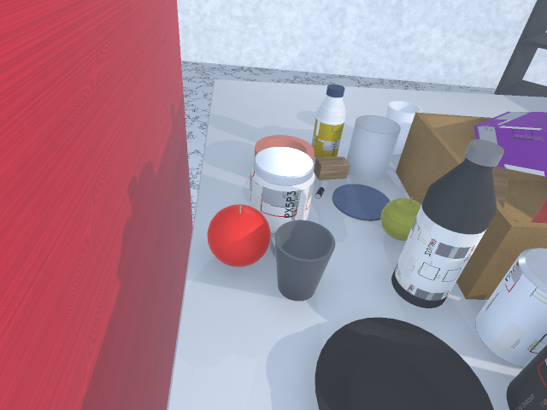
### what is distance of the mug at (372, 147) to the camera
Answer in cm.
61.3

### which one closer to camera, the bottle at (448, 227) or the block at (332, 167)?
bottle

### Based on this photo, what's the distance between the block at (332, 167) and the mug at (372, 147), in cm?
7.6

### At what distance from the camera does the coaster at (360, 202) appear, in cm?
58.9

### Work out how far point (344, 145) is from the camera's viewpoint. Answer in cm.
75.7

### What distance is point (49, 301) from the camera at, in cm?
28.9

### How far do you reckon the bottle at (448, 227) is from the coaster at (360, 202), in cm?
23.2

